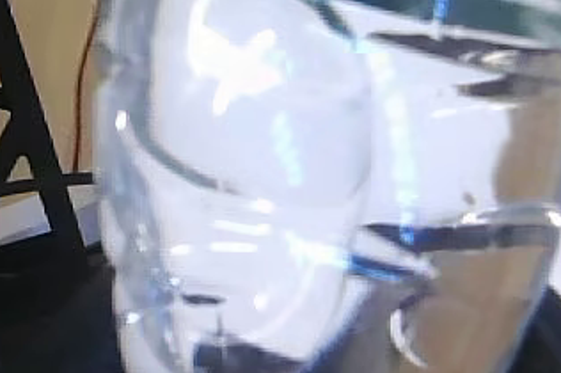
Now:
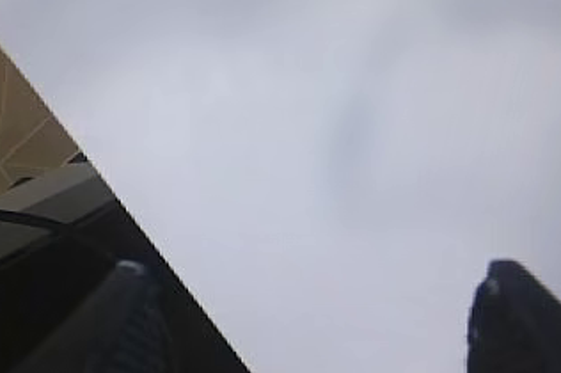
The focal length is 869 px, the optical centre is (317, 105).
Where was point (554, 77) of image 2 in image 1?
out of view
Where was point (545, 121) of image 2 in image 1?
out of view
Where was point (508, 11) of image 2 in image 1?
out of view
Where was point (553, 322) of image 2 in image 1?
on the gripper
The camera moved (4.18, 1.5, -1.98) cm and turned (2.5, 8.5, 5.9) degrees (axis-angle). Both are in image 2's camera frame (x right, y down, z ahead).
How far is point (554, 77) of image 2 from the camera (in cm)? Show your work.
In image 1: out of view, so can't triangulate
Depth by eye ≈ 35.3 cm
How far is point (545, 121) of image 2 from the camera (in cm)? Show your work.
In image 1: out of view, so can't triangulate
Depth by eye ≈ 35.3 cm
